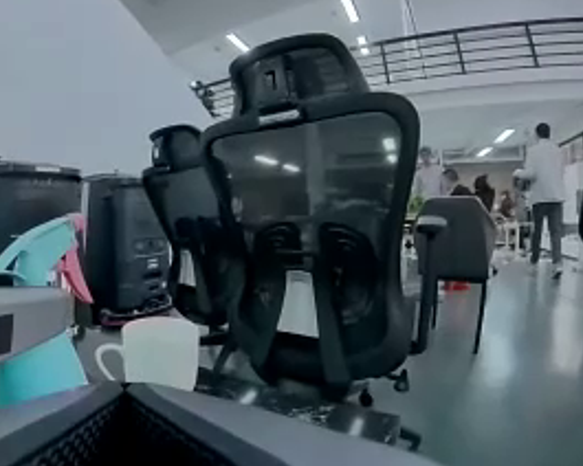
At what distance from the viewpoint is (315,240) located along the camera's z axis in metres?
0.85

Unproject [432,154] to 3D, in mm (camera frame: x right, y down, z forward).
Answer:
(2173, -1131, 5318)

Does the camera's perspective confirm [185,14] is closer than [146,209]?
No

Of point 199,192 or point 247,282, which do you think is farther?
point 199,192

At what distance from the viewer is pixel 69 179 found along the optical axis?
1364 millimetres

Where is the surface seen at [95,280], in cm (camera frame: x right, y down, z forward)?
(-115.0, 30.5, 175.6)

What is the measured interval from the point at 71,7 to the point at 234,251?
93.86 inches

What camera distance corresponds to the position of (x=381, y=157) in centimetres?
72.0

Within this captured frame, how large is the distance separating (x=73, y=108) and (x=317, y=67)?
1868 mm

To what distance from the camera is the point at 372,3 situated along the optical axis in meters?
5.74

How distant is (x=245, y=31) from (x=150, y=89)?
4478 millimetres

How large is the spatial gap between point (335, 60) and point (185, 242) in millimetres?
911

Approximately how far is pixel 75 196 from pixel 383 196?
142.0 cm

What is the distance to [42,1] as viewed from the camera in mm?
1580

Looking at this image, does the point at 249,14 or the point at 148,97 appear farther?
the point at 249,14

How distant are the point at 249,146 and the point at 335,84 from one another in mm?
235

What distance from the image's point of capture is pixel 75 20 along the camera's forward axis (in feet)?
6.27

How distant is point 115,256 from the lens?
1757 millimetres

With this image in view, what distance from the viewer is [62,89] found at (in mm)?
1691

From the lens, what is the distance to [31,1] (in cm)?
147.8

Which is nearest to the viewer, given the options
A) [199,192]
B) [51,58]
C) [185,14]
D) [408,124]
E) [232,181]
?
[408,124]

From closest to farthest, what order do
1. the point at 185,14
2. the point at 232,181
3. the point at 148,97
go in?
the point at 232,181 → the point at 148,97 → the point at 185,14

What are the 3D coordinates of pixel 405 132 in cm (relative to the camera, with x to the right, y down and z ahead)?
(23.0, -18.9, 68.2)
